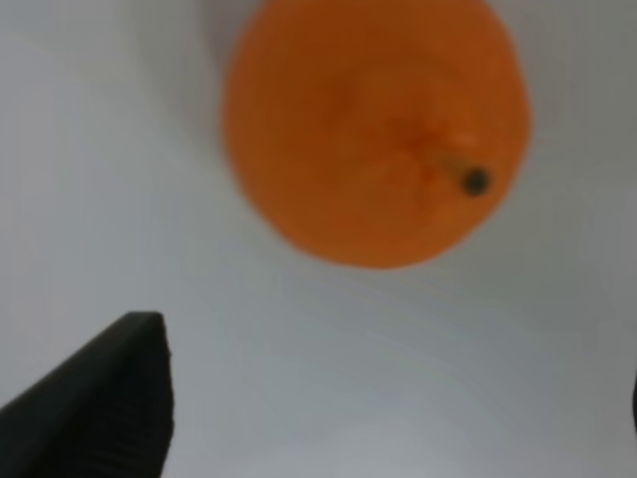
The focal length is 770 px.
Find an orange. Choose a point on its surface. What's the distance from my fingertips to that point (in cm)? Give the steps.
Where the fingertips would meet: pixel (406, 365), depth: about 12.4 cm
Orange: pixel (374, 91), depth: about 18.6 cm
Ahead = object depth - fingertip depth = 18.6 - 12.4 = 6.2 cm
Right of the fingertips: about -0.6 cm
Down from the fingertips: about -5.1 cm
Distance = sqrt(ahead^2 + right^2 + down^2) = sqrt(6.2^2 + (-0.6)^2 + (-5.1)^2) = 8.1 cm
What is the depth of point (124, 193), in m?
0.243
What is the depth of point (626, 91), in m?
0.253
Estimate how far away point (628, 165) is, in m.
0.261
